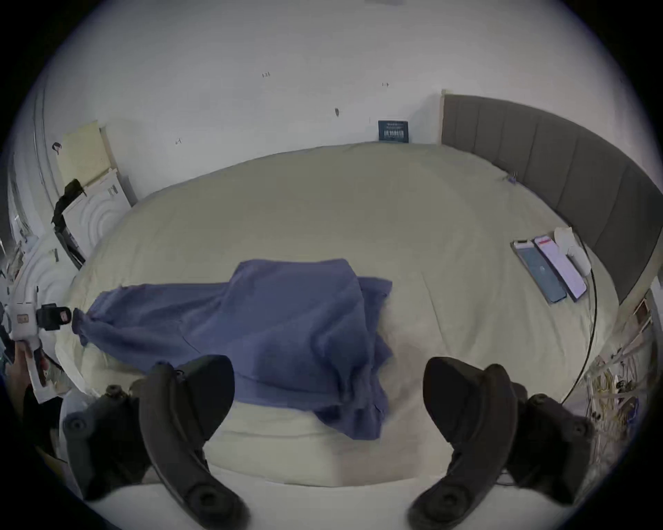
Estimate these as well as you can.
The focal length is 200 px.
Estimate the distance that separates the point at (364, 191) and the point at (422, 241). Answer in cm. Around 19.5 cm.
Depth to the point at (386, 328), please. Answer in cm. Around 20.5 cm.
Distance of the point at (364, 191) from the lens in cm? That's 42.0 cm.
Between the point at (386, 328) and the point at (477, 244), how far is it in cm? About 22.2 cm.
